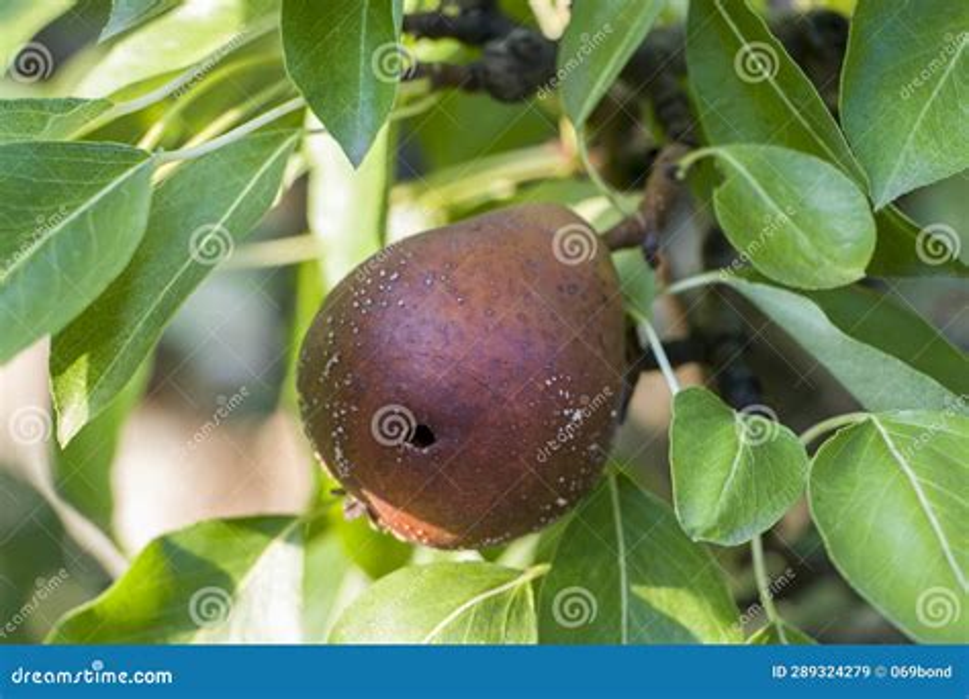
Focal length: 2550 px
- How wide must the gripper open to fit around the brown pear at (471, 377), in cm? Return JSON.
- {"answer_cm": 5.9}
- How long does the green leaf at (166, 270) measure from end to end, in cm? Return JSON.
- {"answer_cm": 6.9}
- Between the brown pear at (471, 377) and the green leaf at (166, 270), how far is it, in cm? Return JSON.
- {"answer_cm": 6.1}
